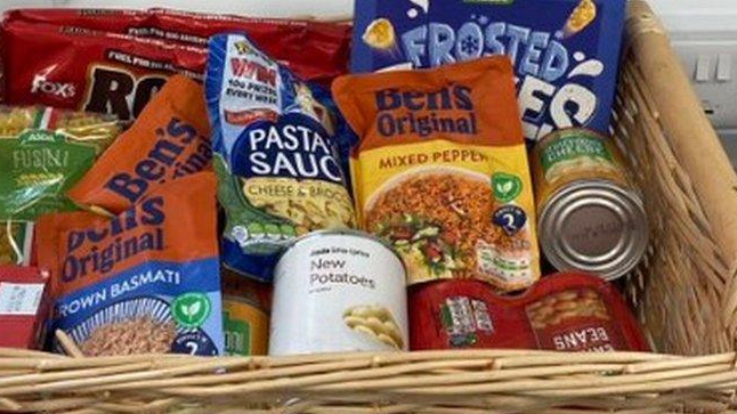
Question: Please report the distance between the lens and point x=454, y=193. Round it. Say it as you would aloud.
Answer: one hundred fifteen centimetres

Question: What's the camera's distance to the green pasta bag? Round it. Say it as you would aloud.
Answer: one hundred sixteen centimetres

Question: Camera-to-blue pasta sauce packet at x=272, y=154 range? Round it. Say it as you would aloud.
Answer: one hundred thirteen centimetres

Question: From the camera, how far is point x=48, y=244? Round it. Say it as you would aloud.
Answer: one hundred thirteen centimetres

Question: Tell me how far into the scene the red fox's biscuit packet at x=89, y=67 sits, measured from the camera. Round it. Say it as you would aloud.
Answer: one hundred twenty-three centimetres

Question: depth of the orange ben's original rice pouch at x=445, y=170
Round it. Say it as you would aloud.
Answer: one hundred fifteen centimetres

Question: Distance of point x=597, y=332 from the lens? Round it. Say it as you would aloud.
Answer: one hundred six centimetres

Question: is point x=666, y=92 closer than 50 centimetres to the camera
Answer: no

